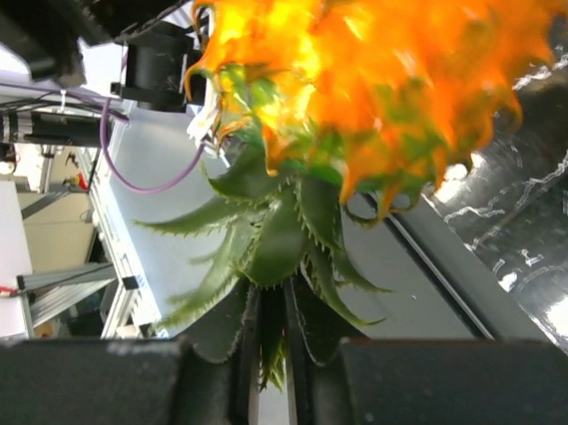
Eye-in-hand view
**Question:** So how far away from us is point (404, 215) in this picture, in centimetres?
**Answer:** about 33.6 cm

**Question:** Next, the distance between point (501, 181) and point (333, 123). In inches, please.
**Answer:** about 8.9 in

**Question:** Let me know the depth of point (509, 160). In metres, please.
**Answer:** about 0.273 m

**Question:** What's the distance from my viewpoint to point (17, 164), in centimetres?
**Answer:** about 125.3 cm

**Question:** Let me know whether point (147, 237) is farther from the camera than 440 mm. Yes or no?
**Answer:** yes

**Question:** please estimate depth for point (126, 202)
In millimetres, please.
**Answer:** about 786 mm

